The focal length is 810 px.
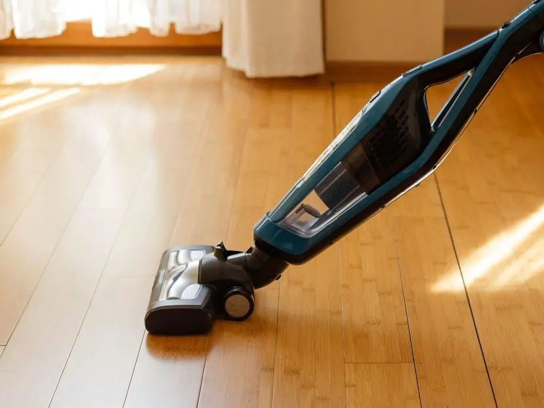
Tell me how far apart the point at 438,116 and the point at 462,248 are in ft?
1.87

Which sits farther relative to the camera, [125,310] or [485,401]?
[125,310]

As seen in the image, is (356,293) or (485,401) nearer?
(485,401)

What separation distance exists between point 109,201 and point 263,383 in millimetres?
908

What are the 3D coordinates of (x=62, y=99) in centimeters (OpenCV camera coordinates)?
(-77, -39, 298)

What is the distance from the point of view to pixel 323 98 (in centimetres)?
297

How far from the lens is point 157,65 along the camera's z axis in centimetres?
335

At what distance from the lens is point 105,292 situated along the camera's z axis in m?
1.81

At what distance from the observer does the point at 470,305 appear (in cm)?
173

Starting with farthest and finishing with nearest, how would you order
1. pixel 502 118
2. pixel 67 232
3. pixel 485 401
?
pixel 502 118 → pixel 67 232 → pixel 485 401

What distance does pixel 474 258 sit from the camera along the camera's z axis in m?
1.91

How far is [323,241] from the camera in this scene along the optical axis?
5.03ft

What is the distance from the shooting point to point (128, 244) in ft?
6.59

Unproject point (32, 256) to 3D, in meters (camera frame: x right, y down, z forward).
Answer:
(-0.58, 0.13, 1.96)

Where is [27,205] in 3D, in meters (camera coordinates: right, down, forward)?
(-0.67, 0.00, 2.21)

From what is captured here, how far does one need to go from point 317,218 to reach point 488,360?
43cm

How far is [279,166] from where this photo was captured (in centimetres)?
241

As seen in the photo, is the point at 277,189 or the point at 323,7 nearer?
the point at 277,189

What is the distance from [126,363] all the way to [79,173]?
953 millimetres

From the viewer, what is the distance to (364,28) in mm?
3089

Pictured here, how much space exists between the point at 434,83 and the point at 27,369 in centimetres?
94

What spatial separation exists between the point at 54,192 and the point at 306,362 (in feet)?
3.43

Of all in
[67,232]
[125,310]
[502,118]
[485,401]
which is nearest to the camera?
[485,401]
